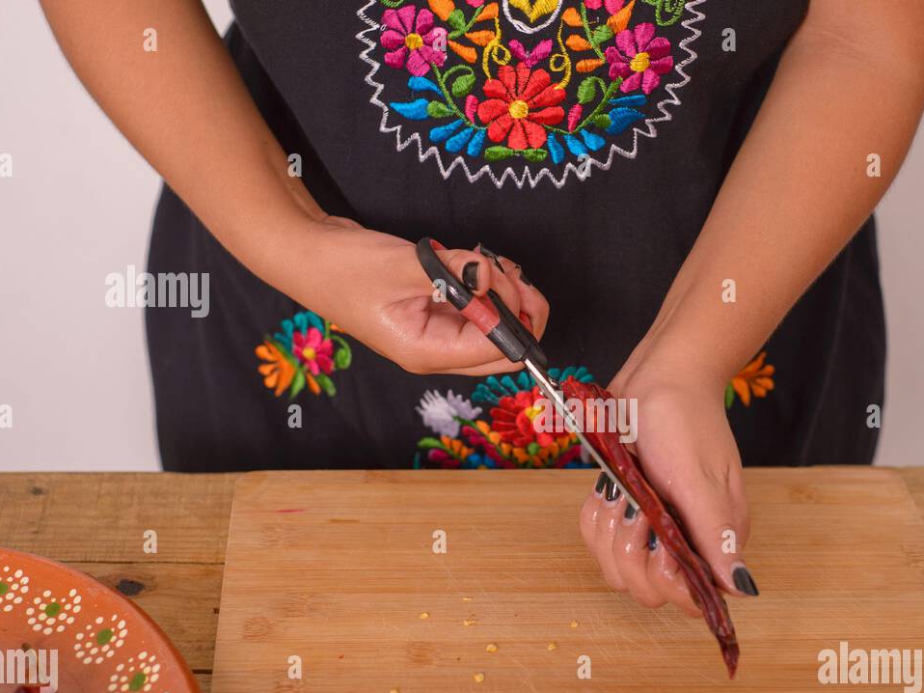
Input: Estimate depth: the wooden cutting board.
A. 91 cm
B. 173 cm
Output: A
Input: Looking at this photo, what's the depth of the scissors?
A. 92 cm
B. 63 cm
C. 44 cm
D. 133 cm
Output: A
Input: Judging by depth only, is the spot at pixel (395,159) nearer to the viewer than the spot at pixel (52,630)?
A. No
B. Yes
Output: A
Input: Measure how far the scissors located at (506,341) and the dried red chili pepper located at (664,525) are from each other.
A. 7 cm
B. 22 cm
C. 40 cm
D. 13 cm
Output: D
Input: Give the depth of the dried red chili pepper located at (664,525) relative to the camera.
A. 22 cm
B. 88 cm
C. 56 cm
D. 35 cm
Output: B
Input: Depth to the spot at pixel (397,554), please.
A. 95 cm
B. 399 cm
C. 194 cm
Output: A
